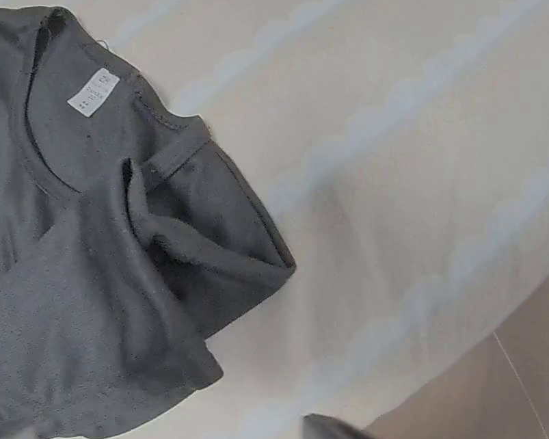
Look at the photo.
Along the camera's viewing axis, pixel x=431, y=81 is 18.5 cm out.
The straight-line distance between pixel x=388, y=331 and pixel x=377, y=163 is 7.6 cm.
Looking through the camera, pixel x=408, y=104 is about 18.1 cm away.
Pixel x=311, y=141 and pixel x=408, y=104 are 5.5 cm apart.
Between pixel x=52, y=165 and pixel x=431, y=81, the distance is 21.4 cm.
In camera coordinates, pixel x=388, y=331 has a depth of 15.5 cm.
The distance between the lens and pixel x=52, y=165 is 17.7 cm.
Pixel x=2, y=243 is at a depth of 16.1 cm.
